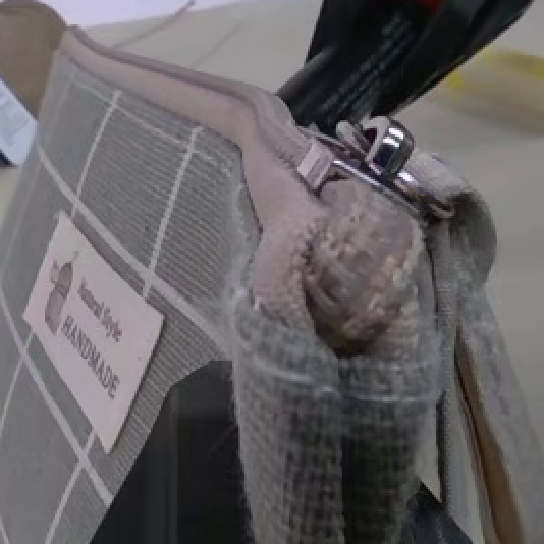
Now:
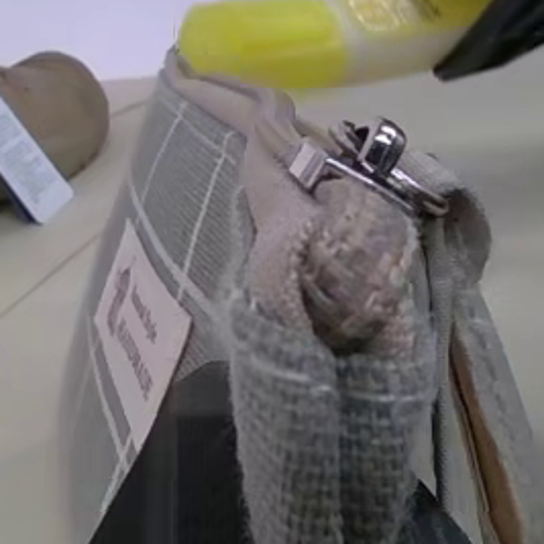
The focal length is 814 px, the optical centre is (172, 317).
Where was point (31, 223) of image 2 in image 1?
[7, 165]
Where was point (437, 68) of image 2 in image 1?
moved
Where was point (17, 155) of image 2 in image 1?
out of view
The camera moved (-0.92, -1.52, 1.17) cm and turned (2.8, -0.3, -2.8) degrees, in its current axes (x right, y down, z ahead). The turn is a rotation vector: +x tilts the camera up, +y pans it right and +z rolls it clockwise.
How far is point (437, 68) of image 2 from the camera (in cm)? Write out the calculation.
Match in image 1: it moved, so can't triangulate
Depth: about 23.2 cm
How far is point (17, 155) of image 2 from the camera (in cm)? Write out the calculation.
Match in image 1: out of view, so can't triangulate
Depth: about 46.1 cm
